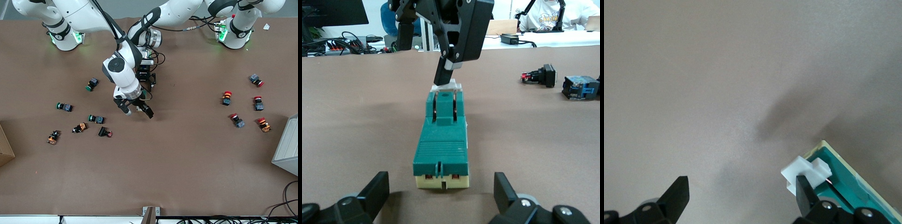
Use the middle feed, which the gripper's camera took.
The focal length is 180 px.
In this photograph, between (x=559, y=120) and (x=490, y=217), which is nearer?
(x=490, y=217)

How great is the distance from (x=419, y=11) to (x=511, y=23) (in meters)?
1.31

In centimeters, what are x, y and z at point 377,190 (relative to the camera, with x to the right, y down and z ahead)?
(-5.4, 5.6, 13.1)

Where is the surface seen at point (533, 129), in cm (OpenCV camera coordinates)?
(10.2, 1.9, 22.6)

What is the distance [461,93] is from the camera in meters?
0.21

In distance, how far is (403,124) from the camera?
0.24m

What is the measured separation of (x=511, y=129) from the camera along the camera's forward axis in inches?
8.90

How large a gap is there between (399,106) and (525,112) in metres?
0.19

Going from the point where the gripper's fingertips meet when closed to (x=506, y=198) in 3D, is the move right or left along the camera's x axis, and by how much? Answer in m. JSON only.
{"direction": "right", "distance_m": 0.045}

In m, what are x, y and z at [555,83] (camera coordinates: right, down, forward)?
(0.210, -0.061, 0.364)

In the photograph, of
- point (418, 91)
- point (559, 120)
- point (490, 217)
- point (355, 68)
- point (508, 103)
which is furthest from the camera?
point (355, 68)

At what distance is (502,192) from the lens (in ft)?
0.41

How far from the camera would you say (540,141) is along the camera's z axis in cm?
20.3

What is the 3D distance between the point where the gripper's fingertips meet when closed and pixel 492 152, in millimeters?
62

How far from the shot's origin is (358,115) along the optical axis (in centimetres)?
27.0

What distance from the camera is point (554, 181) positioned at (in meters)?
0.15

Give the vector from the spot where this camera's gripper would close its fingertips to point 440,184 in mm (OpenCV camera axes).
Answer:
(0, -4, -17)

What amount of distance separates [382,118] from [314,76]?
344 mm

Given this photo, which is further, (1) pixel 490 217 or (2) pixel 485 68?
(2) pixel 485 68

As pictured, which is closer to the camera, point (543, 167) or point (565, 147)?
point (543, 167)

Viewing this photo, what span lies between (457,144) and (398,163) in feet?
0.22

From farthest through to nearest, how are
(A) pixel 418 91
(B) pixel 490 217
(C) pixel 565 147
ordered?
(A) pixel 418 91, (C) pixel 565 147, (B) pixel 490 217

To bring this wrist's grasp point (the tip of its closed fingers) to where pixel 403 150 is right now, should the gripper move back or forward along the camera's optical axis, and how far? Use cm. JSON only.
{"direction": "forward", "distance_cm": 3.3}

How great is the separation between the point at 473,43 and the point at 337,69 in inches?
18.74

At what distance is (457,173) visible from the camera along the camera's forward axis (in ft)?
0.46

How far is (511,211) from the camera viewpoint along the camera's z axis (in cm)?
9.7

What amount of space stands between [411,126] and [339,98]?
182 mm
